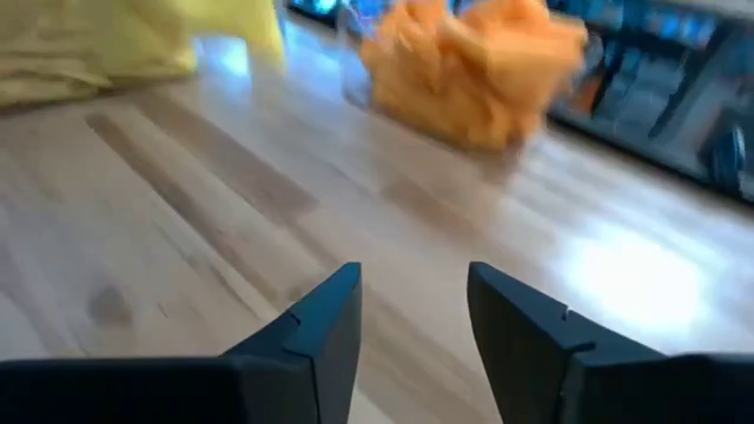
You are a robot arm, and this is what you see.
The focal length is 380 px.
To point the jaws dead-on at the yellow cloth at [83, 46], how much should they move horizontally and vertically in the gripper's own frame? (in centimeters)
29.2 to the left; 7.8 up
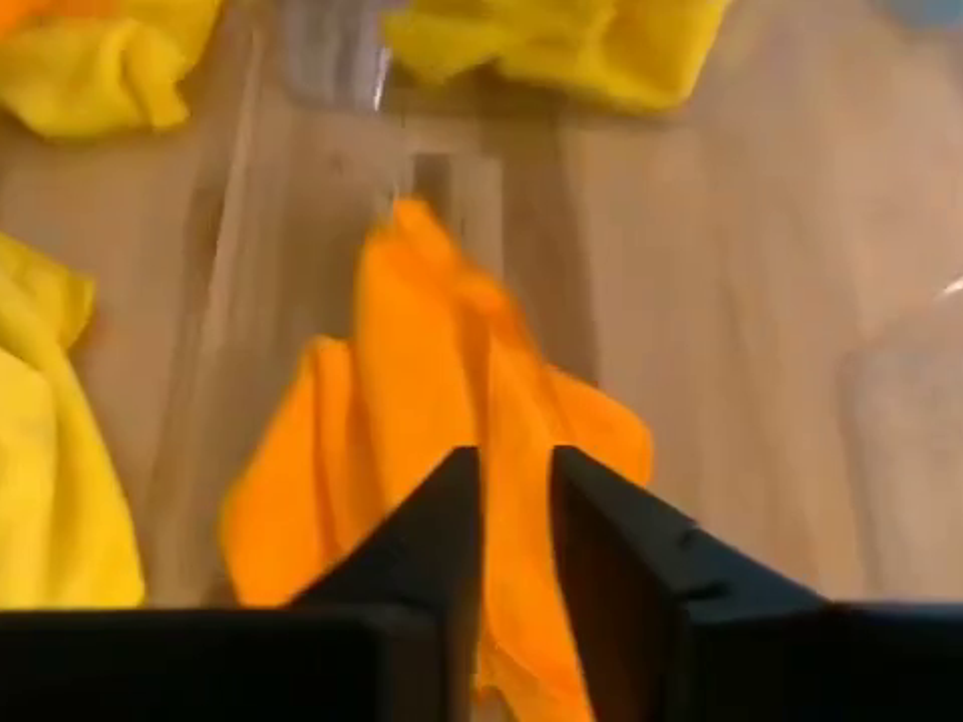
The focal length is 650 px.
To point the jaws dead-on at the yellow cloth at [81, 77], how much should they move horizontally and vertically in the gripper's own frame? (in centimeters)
18.4 to the left; 7.5 up
